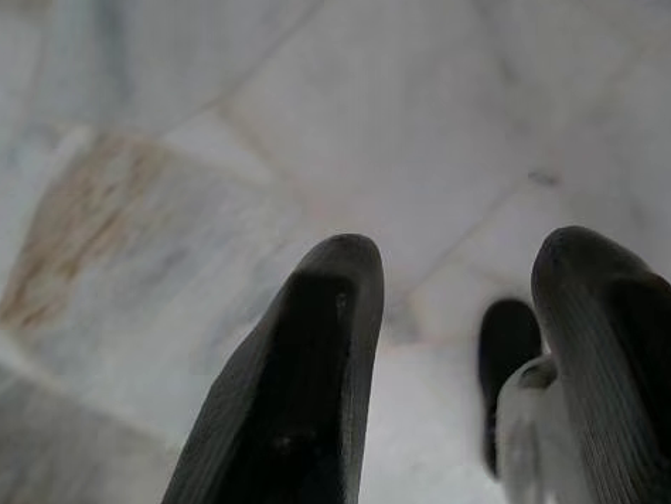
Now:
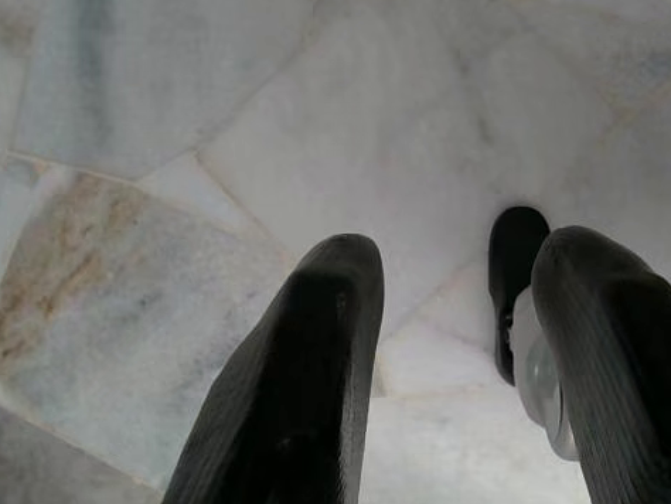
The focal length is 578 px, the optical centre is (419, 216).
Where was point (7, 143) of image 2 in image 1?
[26, 107]
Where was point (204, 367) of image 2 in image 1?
[233, 323]
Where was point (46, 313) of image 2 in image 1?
[68, 277]
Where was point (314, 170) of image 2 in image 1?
[339, 118]
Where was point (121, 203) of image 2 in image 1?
[144, 161]
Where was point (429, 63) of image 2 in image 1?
[450, 8]
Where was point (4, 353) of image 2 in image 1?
[26, 320]
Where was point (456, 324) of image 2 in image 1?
[488, 265]
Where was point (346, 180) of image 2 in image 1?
[371, 126]
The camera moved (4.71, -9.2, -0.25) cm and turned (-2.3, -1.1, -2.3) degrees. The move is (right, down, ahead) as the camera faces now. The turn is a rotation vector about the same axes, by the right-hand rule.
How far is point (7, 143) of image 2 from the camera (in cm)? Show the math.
Same point in image 1: (26, 107)
Lens distortion: small
Without the rotation = (26, 107) rotated by (2.3, 1.1, 2.3) degrees = (44, 69)
Shift in y = 69 - 143 = -74 px
Pixels from centre = 69 - 216 = -147 px
Depth = (focal length * move down - pixels from centre * move ahead) / shift = (578 * (-9.2) - (-147) * (-0.25)) / (-74) = (-5317.6 - 36.75) / (-74) = -5354.35 / (-74) = 72.4 cm
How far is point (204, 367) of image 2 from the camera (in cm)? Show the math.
Same point in image 1: (233, 323)
Lens distortion: small
Without the rotation = (233, 323) rotated by (2.3, 1.1, 2.3) degrees = (243, 291)
Shift in y = 291 - 367 = -76 px
Pixels from centre = 291 - 216 = 75 px
Depth = (focal length * move down - pixels from centre * move ahead) / shift = (578 * (-9.2) - 75 * (-0.25)) / (-76) = (-5317.6 - (-18.75)) / (-76) = -5298.85 / (-76) = 69.7 cm
